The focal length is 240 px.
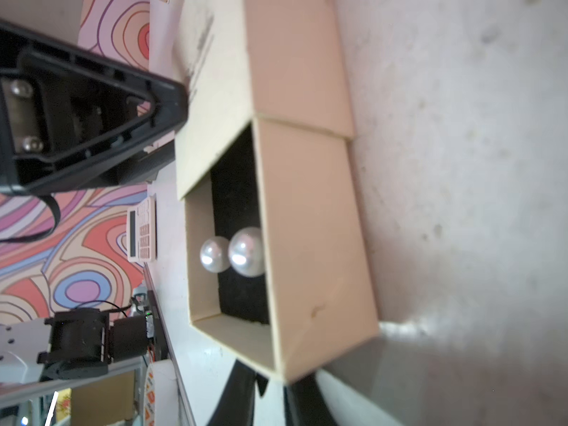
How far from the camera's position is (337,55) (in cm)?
7.1

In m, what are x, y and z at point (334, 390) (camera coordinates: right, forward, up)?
(0.017, 0.081, -0.055)

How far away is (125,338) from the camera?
0.369 metres

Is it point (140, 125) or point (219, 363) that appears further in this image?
point (219, 363)

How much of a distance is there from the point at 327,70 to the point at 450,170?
4.0cm

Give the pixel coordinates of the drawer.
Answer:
(308,240)

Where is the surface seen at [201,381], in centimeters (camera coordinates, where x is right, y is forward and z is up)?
(-7.1, 20.0, -13.4)

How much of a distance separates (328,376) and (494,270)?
61 millimetres

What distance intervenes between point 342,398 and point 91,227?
703mm

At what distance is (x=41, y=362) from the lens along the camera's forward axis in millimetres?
287

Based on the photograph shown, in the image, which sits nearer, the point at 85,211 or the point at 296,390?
the point at 296,390

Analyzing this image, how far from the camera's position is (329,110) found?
6.6 centimetres

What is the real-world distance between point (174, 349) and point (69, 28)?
0.996ft

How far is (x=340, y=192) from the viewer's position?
66mm

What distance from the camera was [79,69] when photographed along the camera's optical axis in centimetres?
9.7

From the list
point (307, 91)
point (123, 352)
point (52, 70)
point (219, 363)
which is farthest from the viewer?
point (123, 352)

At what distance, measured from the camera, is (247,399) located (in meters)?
0.063

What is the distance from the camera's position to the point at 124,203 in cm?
60.3
